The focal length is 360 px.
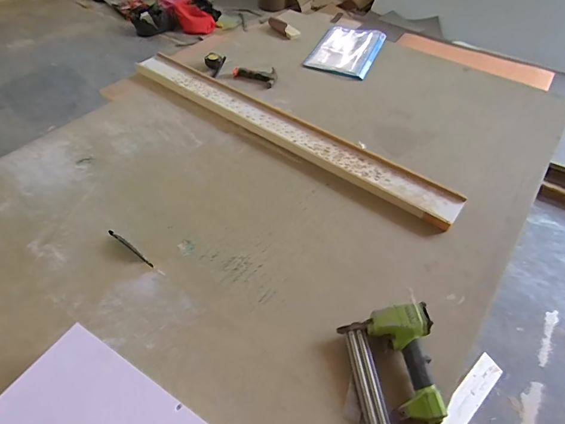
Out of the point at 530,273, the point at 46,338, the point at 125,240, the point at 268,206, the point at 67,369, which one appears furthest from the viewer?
the point at 530,273

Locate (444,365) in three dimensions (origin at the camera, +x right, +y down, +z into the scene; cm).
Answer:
(30.3, 28.8, 67.8)

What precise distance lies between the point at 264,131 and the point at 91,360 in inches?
28.52

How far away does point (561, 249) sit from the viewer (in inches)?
67.95

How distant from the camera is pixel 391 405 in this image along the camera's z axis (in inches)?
24.72

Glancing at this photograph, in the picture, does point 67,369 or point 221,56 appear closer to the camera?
point 67,369

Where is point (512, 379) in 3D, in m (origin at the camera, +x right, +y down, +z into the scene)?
(0.851, 0.619, 1.341)

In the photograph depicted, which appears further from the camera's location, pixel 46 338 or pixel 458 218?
pixel 458 218

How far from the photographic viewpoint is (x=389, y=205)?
897mm

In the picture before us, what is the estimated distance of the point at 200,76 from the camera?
1.222m

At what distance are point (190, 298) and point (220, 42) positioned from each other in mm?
1086

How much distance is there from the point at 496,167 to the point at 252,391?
859 mm

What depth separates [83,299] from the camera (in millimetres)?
729

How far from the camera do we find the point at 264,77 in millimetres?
1253

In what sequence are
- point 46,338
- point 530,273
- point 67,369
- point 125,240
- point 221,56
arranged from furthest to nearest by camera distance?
1. point 530,273
2. point 221,56
3. point 125,240
4. point 46,338
5. point 67,369

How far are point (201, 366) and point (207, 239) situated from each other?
285 millimetres

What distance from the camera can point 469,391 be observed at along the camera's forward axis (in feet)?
4.148

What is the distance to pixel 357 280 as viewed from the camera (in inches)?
30.92

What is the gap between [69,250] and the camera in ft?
2.630

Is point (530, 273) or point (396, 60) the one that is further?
point (530, 273)

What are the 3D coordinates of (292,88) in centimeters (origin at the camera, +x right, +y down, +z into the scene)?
(3.4, -42.3, 124.3)

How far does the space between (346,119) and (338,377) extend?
2.546 feet

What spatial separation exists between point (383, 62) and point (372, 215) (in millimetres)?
788
